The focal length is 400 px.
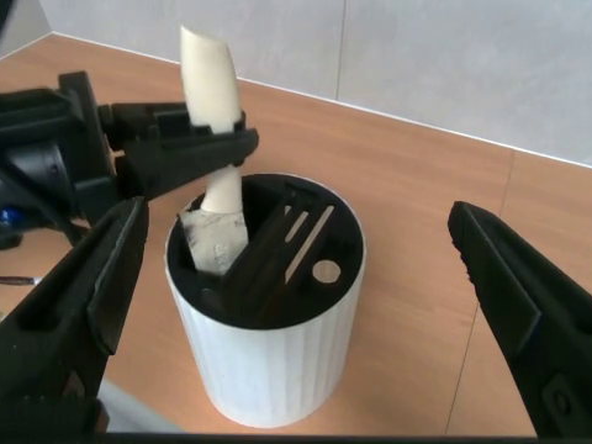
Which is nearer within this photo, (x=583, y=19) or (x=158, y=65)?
(x=583, y=19)

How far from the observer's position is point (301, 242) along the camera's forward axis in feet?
1.016

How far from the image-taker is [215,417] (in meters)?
0.404

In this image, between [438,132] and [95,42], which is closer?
[438,132]

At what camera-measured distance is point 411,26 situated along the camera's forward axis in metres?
0.598

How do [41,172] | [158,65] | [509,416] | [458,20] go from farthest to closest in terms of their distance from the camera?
[158,65], [458,20], [509,416], [41,172]

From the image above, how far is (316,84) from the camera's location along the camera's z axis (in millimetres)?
746

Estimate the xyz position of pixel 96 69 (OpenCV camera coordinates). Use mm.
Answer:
(-442, -338, 870)

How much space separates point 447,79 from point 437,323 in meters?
0.372

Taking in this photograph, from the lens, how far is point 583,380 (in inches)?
3.22

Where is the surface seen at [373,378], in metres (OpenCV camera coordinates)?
(0.081, 0.166, 0.435)

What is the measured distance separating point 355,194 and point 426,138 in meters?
0.169

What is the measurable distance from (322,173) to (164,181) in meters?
0.447

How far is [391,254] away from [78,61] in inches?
32.91

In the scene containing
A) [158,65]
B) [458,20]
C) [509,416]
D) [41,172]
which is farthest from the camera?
[158,65]

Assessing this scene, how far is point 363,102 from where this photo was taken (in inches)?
28.67

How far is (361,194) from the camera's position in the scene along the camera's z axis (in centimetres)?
63.1

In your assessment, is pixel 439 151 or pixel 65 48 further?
pixel 65 48

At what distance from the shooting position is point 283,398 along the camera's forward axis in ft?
1.133

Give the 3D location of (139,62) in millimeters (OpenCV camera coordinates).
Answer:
(-349, -356, 881)

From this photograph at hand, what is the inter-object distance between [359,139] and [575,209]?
0.331m

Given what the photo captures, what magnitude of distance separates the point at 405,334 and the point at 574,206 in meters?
0.338

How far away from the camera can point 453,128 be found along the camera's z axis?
2.235 ft
